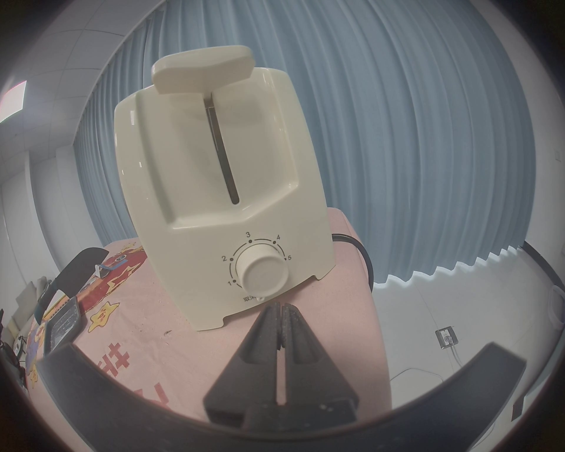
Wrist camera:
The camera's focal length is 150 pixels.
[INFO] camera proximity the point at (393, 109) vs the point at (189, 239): the point at (189, 239)
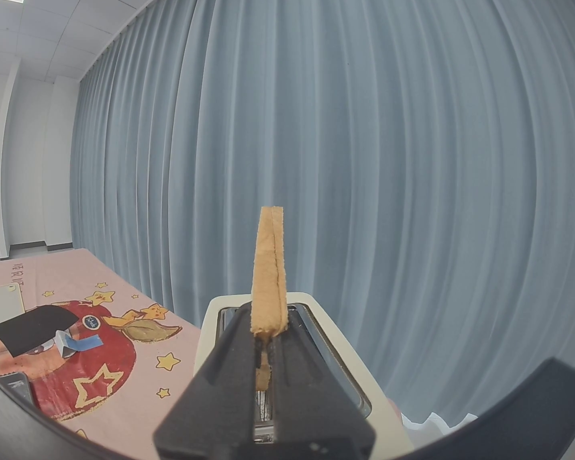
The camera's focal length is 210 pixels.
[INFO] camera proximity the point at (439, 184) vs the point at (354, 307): the point at (439, 184)
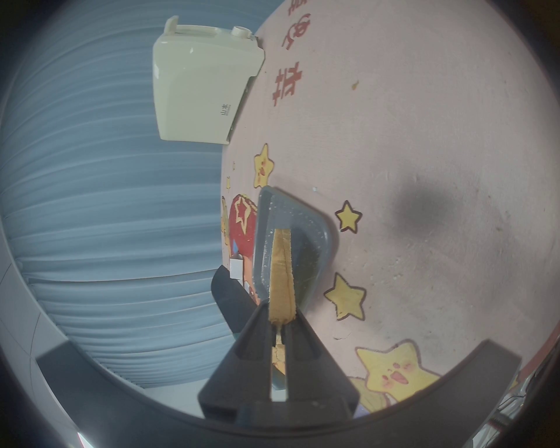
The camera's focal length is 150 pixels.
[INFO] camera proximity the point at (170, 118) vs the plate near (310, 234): the plate near (310, 234)
